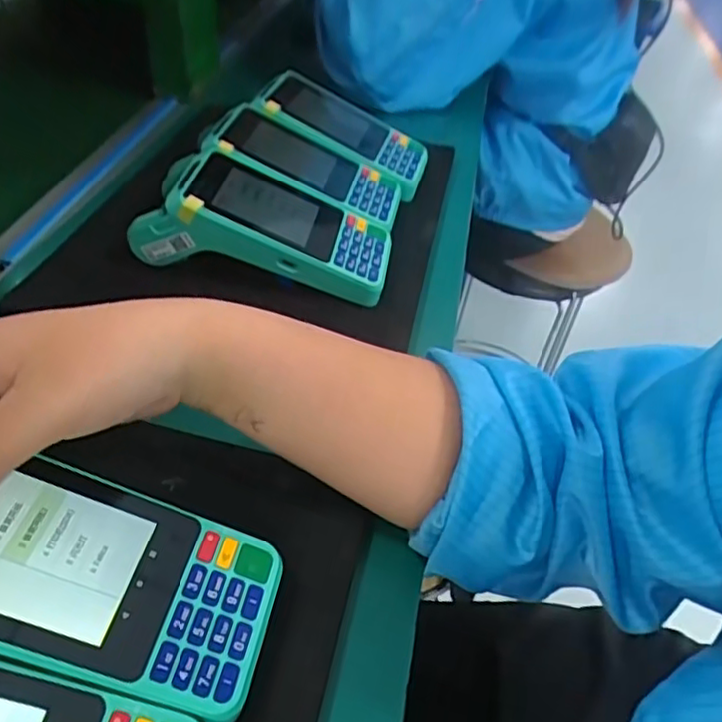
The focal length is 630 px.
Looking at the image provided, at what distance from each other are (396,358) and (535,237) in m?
0.846

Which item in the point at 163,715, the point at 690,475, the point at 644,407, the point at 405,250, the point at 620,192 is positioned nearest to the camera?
the point at 163,715

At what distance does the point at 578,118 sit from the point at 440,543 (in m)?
0.923

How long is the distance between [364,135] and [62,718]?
49.0 cm

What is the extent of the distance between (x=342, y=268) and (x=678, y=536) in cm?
25.5

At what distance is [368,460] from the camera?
0.941 ft

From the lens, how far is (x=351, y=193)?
0.501 metres

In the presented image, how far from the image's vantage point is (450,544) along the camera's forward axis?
0.929 feet

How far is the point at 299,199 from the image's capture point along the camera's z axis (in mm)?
462

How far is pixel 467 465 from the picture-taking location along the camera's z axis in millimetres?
275

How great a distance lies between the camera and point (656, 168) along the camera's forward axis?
108.1 cm

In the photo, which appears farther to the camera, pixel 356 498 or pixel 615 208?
pixel 615 208

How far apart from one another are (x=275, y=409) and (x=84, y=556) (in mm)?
95

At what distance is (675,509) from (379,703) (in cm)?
15.0

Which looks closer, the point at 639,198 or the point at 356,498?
the point at 356,498

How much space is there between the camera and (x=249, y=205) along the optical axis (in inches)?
16.82

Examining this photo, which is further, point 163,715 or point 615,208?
point 615,208

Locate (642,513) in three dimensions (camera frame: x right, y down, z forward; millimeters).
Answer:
(124, 67, 277)

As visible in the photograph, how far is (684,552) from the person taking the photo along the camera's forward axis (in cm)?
26.8

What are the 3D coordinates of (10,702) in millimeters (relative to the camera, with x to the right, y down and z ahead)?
(-118, 115, 211)

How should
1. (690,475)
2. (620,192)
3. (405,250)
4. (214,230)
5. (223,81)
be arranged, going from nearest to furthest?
(690,475) → (214,230) → (405,250) → (223,81) → (620,192)

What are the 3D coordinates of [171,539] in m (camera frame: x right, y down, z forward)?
(-0.080, 0.075, 0.266)

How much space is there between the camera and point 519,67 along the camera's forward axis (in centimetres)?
98.6
